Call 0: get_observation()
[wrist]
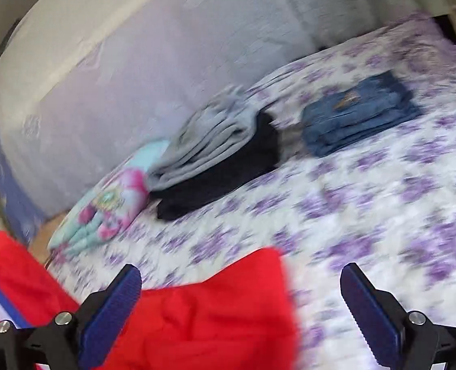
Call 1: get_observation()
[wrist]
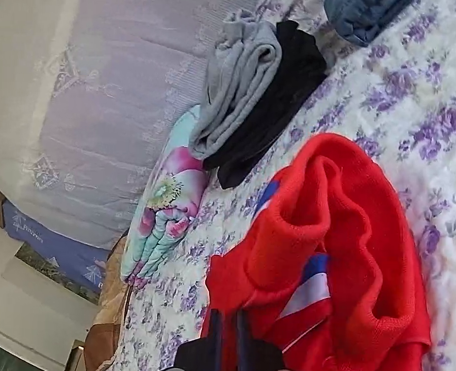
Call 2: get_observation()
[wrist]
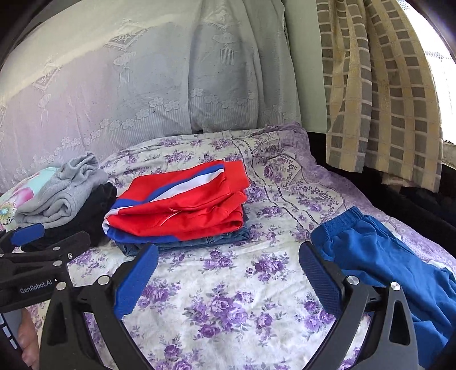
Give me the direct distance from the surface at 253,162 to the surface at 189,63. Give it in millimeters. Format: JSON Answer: {"estimate_mm": 422}
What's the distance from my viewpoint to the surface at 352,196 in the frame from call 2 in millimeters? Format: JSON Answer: {"estimate_mm": 383}
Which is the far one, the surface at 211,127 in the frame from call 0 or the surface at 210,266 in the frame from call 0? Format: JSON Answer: {"estimate": "surface at 211,127 in the frame from call 0"}
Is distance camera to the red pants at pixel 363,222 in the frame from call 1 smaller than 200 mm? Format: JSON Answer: {"estimate": true}
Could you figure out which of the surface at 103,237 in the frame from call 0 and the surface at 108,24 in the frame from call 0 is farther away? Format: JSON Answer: {"estimate": "surface at 108,24 in the frame from call 0"}
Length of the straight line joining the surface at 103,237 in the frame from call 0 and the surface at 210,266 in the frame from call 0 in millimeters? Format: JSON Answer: {"estimate_mm": 398}
